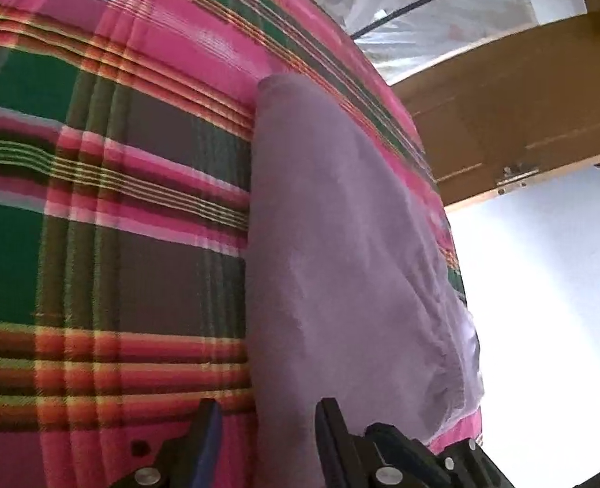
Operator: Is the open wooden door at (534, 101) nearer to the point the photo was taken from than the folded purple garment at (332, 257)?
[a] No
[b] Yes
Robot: [a]
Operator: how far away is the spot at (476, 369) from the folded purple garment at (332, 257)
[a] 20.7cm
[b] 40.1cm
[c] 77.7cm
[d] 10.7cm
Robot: [b]
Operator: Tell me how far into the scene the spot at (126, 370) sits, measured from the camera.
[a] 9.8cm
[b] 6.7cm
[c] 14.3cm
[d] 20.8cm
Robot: [a]
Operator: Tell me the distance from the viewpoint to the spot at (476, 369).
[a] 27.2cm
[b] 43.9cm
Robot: [b]
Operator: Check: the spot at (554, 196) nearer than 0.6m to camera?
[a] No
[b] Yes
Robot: [a]
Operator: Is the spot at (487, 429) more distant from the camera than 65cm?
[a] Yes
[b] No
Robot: [a]
